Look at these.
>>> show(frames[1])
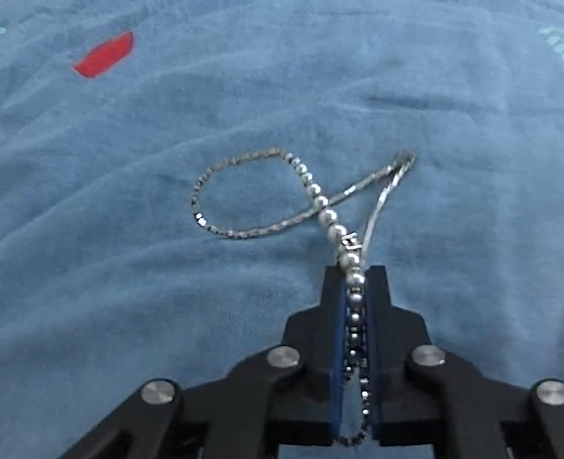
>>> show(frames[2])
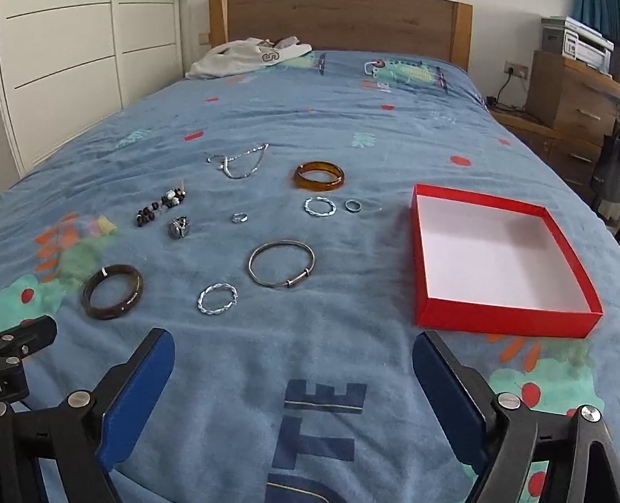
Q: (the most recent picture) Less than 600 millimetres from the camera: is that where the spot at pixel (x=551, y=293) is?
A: yes
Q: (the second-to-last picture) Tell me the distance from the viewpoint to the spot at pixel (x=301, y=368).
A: 81 millimetres
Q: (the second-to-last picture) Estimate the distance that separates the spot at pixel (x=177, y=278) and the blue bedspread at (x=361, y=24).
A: 204 millimetres
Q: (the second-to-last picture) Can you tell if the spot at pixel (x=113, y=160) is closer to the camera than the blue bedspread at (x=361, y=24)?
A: yes
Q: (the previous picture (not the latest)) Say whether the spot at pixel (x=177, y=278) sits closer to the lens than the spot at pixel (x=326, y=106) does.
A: yes
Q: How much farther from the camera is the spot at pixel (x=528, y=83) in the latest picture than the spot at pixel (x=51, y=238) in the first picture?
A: 1337 millimetres
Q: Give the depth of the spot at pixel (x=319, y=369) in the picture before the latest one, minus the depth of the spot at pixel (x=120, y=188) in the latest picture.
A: -375 millimetres
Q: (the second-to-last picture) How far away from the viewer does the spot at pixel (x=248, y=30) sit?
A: 240 millimetres
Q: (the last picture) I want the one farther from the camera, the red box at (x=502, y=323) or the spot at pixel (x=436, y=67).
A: the spot at pixel (x=436, y=67)
